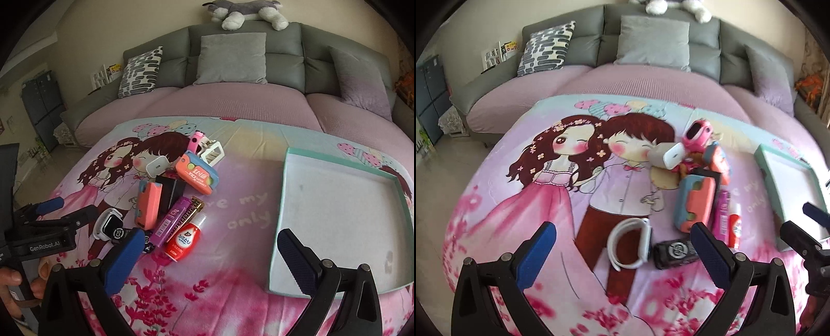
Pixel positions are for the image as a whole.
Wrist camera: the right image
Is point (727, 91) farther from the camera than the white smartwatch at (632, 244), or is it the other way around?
point (727, 91)
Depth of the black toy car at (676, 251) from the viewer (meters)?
0.146 metres
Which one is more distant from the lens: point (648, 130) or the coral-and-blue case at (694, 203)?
point (648, 130)
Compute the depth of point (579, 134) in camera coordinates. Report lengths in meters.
0.286 metres
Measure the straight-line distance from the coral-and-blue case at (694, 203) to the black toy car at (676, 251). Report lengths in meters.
0.059 metres
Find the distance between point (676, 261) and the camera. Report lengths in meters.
0.142 metres
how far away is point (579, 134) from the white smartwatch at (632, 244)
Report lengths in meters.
0.215 metres
